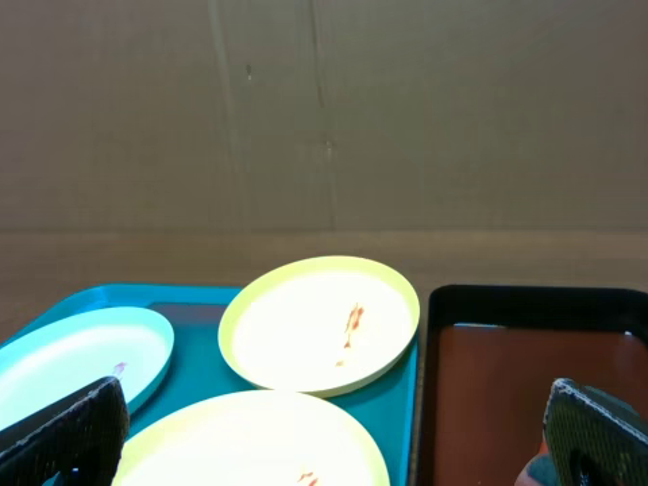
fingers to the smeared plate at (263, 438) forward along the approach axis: 14.7 cm
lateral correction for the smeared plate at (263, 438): left
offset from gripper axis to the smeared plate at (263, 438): left: 4.9 cm, down: 17.9 cm
